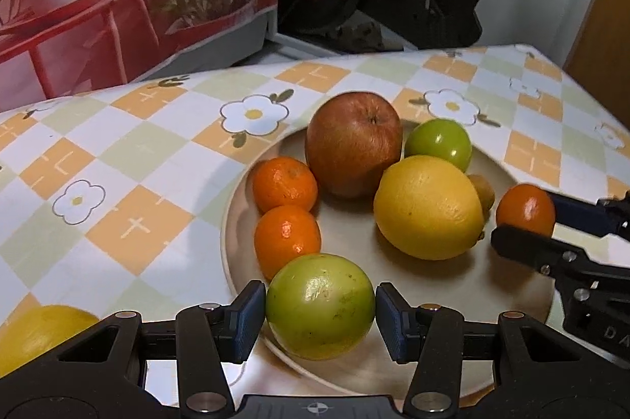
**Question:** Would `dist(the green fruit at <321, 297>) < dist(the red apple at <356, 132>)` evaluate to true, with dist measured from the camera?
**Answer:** Yes

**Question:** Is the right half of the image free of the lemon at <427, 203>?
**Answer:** No

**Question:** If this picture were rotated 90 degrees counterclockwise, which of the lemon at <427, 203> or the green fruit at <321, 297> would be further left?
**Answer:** The lemon

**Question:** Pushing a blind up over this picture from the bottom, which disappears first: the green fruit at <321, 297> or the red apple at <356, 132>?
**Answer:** The green fruit

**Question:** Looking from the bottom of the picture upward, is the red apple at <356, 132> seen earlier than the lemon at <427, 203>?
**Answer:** No

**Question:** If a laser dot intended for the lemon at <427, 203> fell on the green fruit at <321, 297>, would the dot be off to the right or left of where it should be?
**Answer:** Left

